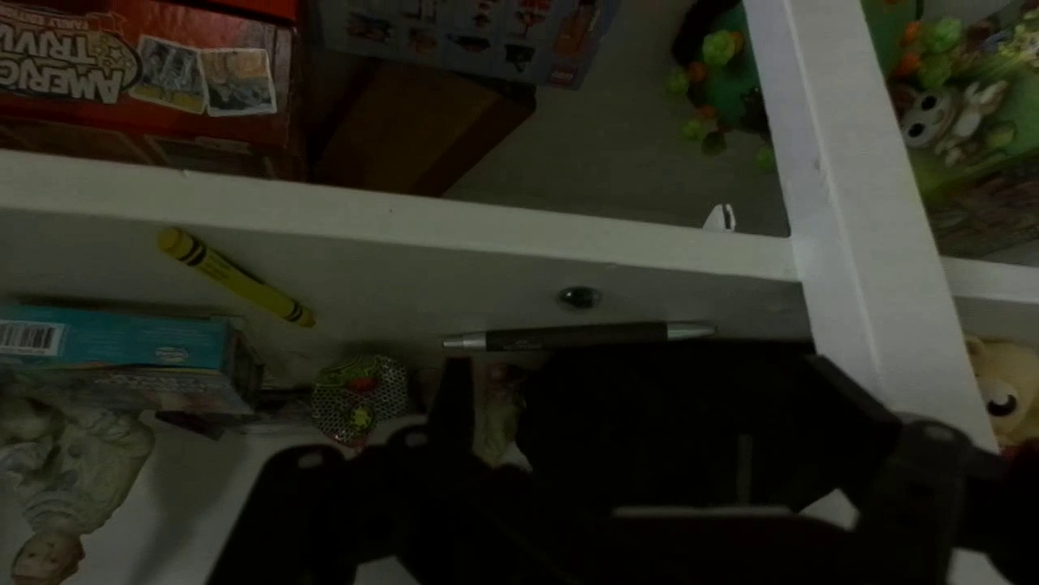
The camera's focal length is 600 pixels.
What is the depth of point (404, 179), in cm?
61.0
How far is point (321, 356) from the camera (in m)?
0.338
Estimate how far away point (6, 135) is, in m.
0.361
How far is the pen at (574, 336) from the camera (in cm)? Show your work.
Actual span ≈ 13.7 cm
Edges: (442, 344), (716, 329)
Span in pixels = √((716 − 442)² + (344 − 329)²) = 274 px
Depth = focal length × actual span / span in pixels = 600 × 13.7 / 274 = 30.0 cm
